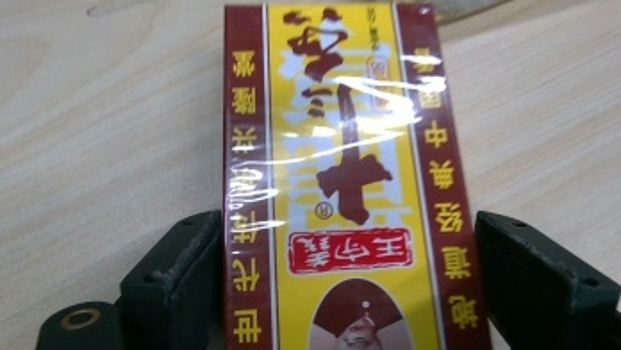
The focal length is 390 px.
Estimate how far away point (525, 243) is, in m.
0.076
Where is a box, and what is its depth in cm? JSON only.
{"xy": [357, 338], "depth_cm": 7.6}
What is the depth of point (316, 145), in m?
0.086
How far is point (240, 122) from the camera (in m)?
0.087
